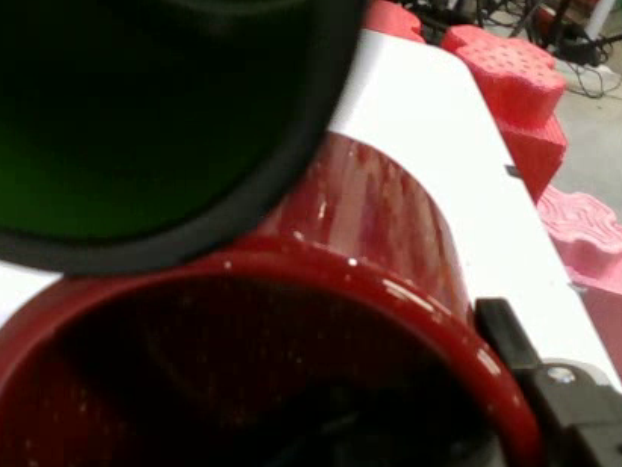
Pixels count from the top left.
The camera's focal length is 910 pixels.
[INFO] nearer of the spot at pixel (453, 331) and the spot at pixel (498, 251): The spot at pixel (453, 331)
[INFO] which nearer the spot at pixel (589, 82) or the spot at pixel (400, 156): The spot at pixel (400, 156)
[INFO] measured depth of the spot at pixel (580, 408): 13 cm
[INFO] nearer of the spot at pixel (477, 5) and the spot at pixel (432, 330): The spot at pixel (432, 330)
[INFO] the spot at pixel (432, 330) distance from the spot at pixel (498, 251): 41 cm
